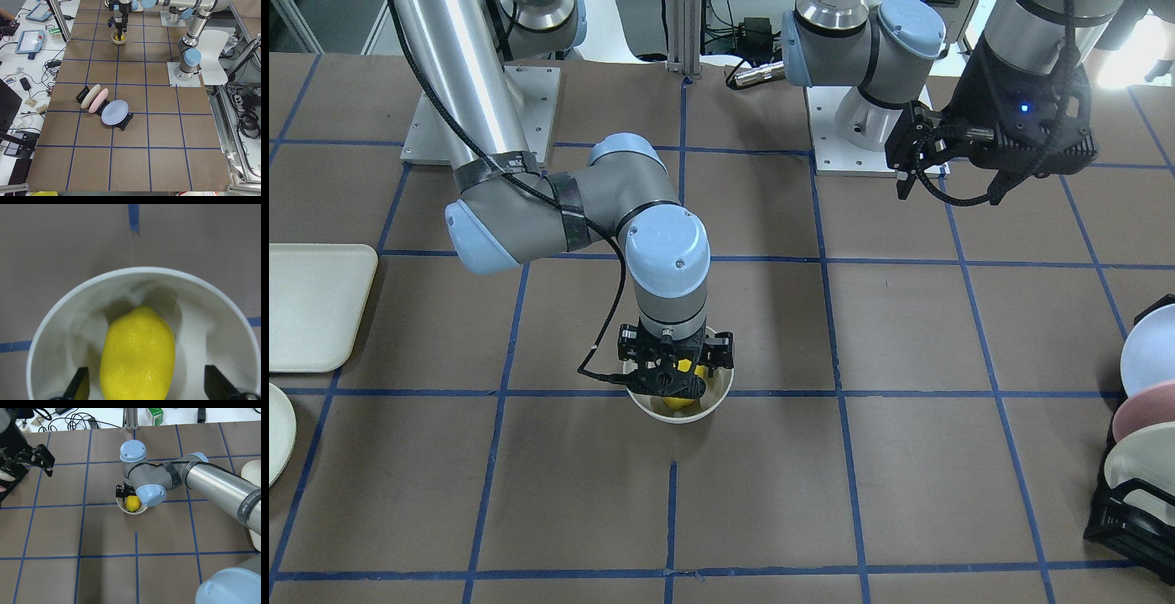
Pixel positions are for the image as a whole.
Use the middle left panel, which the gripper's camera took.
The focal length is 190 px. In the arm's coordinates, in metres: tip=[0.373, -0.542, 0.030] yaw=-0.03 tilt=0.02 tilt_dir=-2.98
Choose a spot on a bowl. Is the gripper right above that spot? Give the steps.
Bowl: pixel (53, 326)
Going straight down, the gripper lands at: (145, 370)
Gap right in the image ≈ -0.062 m
Gap up in the image ≈ 0.046 m
Image right, in the arm's axes = (cos(yaw), sin(yaw)) = (cos(-0.03), sin(-0.03)) = (1.000, -0.030)
Image up, in the arm's axes = (-sin(yaw), cos(yaw)) = (0.030, 1.000)
Move = gap right * image right + gap up * image up = -0.062 * (1.000, -0.030) + 0.046 * (0.030, 1.000) = (-0.061, 0.048) m
Goal = tip + move = (0.373, -0.542) + (-0.061, 0.048) = (0.312, -0.494) m
Distance to move = sqrt((-0.061)^2 + 0.048^2) = 0.078 m
Lined up (within 0.02 m)? 0.078 >= 0.02, so no
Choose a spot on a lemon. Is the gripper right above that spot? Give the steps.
Lemon: pixel (138, 357)
Going straight down, the gripper lands at: (145, 370)
Gap right in the image ≈ -0.006 m
Gap up in the image ≈ 0.023 m
Image right, in the arm's axes = (cos(yaw), sin(yaw)) = (cos(-0.03), sin(-0.03)) = (1.000, -0.030)
Image up, in the arm's axes = (-sin(yaw), cos(yaw)) = (0.030, 1.000)
Move = gap right * image right + gap up * image up = -0.006 * (1.000, -0.030) + 0.023 * (0.030, 1.000) = (-0.005, 0.023) m
Goal = tip + move = (0.373, -0.542) + (-0.005, 0.023) = (0.368, -0.519) m
Distance to move = sqrt((-0.005)^2 + 0.023^2) = 0.024 m
Lined up (within 0.02 m)? 0.024 >= 0.02, so no
